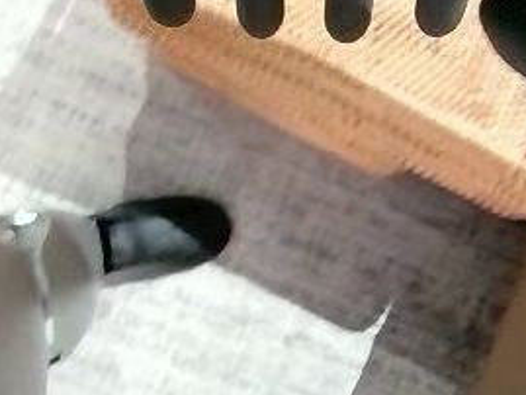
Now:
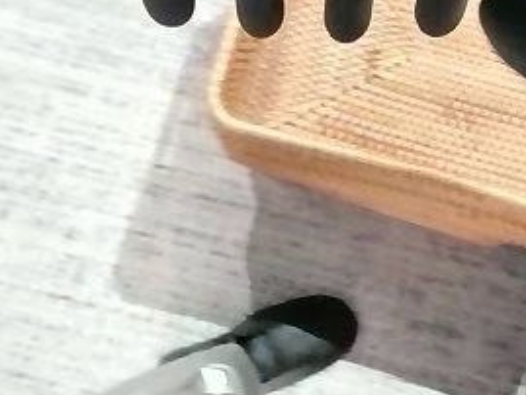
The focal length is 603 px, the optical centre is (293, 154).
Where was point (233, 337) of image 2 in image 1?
[95, 219]
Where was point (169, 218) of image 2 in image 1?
[47, 89]
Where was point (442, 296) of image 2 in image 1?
[323, 217]
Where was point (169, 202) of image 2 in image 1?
[50, 73]
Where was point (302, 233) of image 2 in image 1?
[189, 130]
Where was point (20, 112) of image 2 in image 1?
out of view
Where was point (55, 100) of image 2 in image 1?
out of view
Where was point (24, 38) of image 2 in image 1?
out of view
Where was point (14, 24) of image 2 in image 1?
out of view
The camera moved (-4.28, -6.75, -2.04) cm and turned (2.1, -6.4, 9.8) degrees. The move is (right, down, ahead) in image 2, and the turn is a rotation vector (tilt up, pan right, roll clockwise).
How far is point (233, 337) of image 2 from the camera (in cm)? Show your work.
In image 1: (95, 219)
Lens distortion: small
Without the rotation = (95, 219) rotated by (-2.1, 6.4, -9.8) degrees = (181, 266)
Disparity in y = 266 − 337 = -71 px
Pixels from centre = 266 − 154 = 112 px
Depth = (focal length × move down − pixels from centre × move ahead) / disparity = (603 × (-6.75) − 112 × (-2.04)) / (-71) = (-4070.25 − (-228.48)) / (-71) = -3841.77 / (-71) = 54.1 cm
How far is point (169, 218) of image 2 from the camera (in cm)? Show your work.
In image 1: (47, 89)
Lens distortion: small
Without the rotation = (47, 89) rotated by (-2.1, 6.4, -9.8) degrees = (117, 149)
Disparity in y = 149 − 218 = -69 px
Pixels from centre = 149 − 154 = -5 px
Depth = (focal length × move down − pixels from centre × move ahead) / disparity = (603 × (-6.75) − (-5) × (-2.04)) / (-69) = (-4070.25 − 10.2) / (-69) = -4080.45 / (-69) = 59.1 cm
